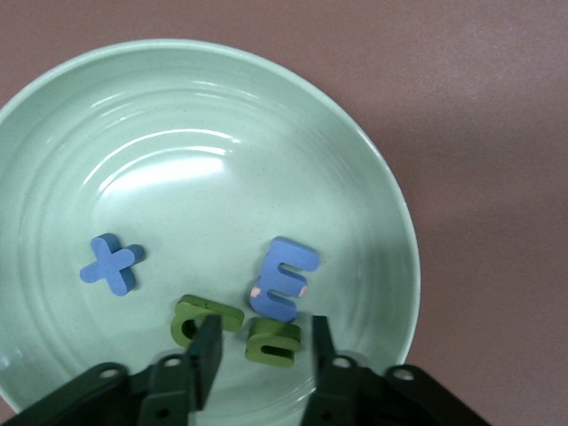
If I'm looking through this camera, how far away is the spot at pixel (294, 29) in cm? 15.0 cm
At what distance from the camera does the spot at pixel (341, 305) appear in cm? 16.5 cm
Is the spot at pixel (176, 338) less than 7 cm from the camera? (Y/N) N
